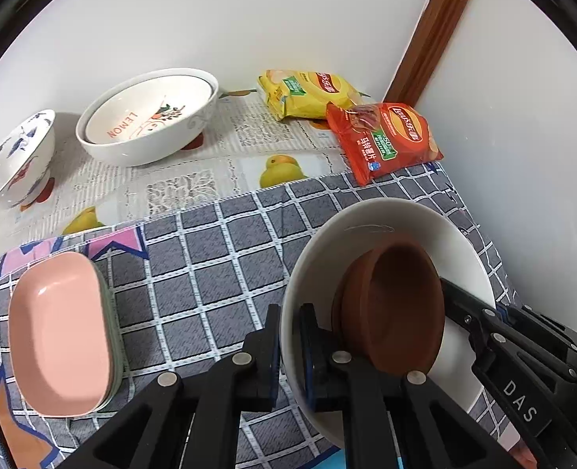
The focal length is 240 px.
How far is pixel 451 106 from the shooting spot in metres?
0.393

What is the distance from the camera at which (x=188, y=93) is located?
295 mm

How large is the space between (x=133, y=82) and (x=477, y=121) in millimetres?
634

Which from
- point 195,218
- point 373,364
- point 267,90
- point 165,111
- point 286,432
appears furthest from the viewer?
point 267,90

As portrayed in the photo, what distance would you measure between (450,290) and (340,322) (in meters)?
0.076

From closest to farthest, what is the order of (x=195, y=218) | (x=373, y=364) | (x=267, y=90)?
(x=373, y=364), (x=195, y=218), (x=267, y=90)

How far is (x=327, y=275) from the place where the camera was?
0.354 feet

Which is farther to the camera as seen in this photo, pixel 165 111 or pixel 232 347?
pixel 165 111

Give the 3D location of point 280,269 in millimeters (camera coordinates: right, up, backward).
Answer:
(-8, -32, -221)

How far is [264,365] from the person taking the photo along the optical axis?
0.240 ft

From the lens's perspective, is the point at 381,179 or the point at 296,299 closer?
the point at 296,299

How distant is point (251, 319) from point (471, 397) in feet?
0.578

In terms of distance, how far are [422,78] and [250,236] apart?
1.783ft

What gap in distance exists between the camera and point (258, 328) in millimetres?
194

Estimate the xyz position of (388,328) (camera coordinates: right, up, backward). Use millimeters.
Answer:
(55, -50, -117)

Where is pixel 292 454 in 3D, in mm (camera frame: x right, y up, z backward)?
(3, -180, -137)

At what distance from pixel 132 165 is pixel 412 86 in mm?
594

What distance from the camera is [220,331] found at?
186 millimetres

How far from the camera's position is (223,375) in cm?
6.4

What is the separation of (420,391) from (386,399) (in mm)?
11

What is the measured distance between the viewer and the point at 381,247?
9.8cm

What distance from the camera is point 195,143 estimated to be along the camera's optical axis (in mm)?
293

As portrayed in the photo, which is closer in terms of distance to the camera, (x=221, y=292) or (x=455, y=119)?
(x=221, y=292)
